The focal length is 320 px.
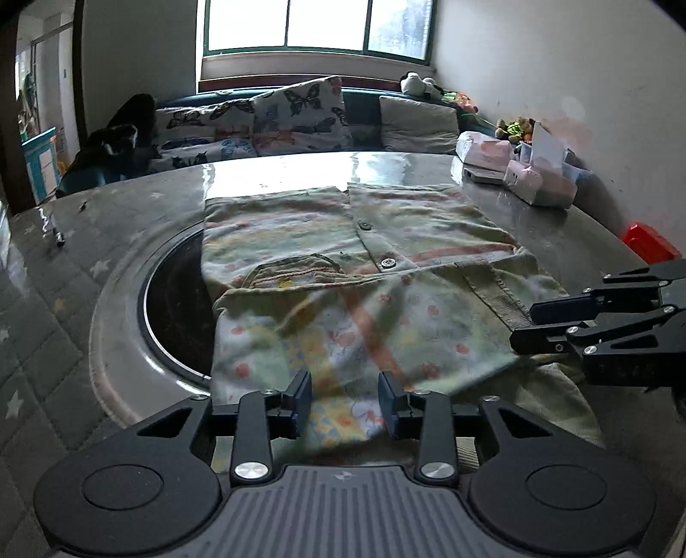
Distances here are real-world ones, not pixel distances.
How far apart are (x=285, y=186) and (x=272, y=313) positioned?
0.843 ft

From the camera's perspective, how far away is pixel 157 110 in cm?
134.0

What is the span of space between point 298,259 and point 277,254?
2.6 centimetres

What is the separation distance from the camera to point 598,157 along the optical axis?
4.192 feet

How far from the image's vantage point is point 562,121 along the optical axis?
1427mm

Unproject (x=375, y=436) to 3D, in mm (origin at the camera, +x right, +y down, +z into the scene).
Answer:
(15, 65, 146)

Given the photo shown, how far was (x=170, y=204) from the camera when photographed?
35.6 centimetres

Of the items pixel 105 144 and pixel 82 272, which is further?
pixel 105 144

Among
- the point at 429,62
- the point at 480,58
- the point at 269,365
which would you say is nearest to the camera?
the point at 269,365

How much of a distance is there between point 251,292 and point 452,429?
173mm

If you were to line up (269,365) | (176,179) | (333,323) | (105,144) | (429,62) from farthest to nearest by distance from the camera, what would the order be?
(429,62), (105,144), (176,179), (333,323), (269,365)

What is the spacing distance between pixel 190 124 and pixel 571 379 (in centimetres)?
191.5

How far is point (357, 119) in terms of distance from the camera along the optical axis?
182.1 centimetres

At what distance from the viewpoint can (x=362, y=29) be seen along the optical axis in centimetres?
206.7

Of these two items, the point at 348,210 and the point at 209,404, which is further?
the point at 348,210

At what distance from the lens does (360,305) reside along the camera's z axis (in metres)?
0.22

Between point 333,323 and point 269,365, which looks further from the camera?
point 333,323

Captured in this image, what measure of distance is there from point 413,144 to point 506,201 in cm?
160.8

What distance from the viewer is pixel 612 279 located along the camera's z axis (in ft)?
0.59

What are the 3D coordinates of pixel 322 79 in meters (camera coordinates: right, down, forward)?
(-0.134, -1.344, 1.573)

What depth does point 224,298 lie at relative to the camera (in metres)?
0.21

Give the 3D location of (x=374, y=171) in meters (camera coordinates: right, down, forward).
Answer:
(0.048, -0.212, 0.484)

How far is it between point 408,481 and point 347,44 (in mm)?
3113
